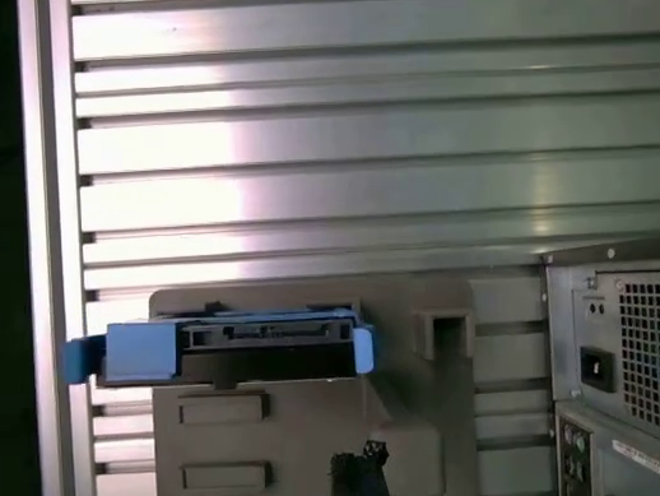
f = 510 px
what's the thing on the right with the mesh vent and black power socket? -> It's the back of a desktop computer, around its power supply.
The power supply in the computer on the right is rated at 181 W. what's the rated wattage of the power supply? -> 181 W
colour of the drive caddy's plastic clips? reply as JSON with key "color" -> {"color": "blue"}
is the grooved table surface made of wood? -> No, it looks like metal.
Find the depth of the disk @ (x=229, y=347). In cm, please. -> approximately 19.1cm
